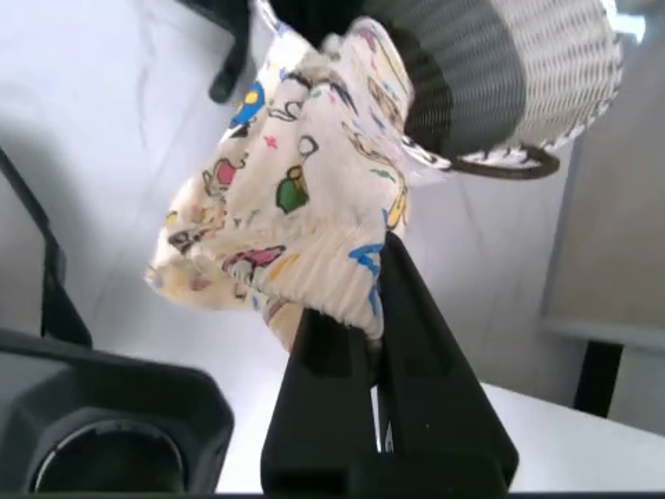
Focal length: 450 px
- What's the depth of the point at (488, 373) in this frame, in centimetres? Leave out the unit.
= 112.0
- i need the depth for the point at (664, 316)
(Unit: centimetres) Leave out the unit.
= 98.9
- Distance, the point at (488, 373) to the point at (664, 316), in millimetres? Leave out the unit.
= 400
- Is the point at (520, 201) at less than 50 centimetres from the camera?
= no
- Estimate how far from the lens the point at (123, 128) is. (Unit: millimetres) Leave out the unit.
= 759
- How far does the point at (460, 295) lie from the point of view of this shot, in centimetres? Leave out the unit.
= 108.6
